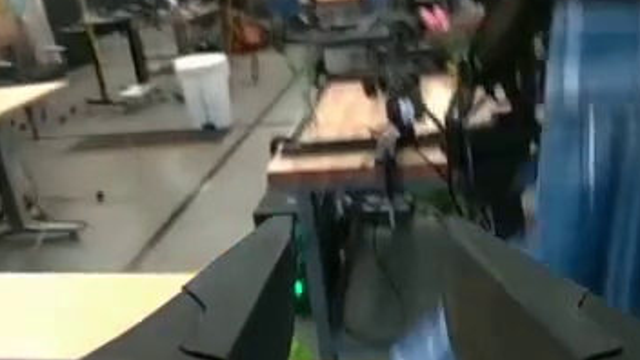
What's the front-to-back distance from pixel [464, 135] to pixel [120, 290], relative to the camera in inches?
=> 23.5 in
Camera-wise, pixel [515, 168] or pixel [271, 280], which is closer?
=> pixel [271, 280]
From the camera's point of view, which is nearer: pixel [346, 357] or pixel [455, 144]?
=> pixel [455, 144]
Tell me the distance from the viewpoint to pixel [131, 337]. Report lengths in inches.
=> 2.5 in
